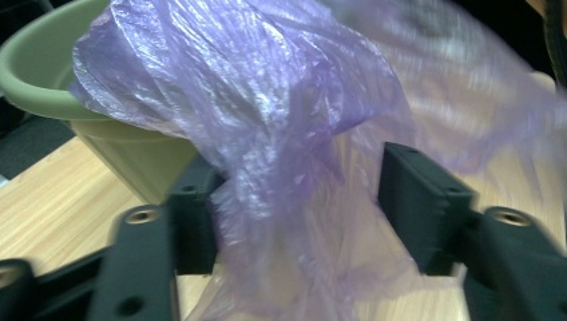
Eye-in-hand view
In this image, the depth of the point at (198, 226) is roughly 73 millimeters.
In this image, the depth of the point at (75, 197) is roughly 354 millimeters.
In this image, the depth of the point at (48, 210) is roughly 344 millimeters.
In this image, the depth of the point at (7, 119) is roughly 1668 millimeters.
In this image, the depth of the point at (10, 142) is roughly 1617 millimeters.
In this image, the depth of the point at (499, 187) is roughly 292 millimeters.
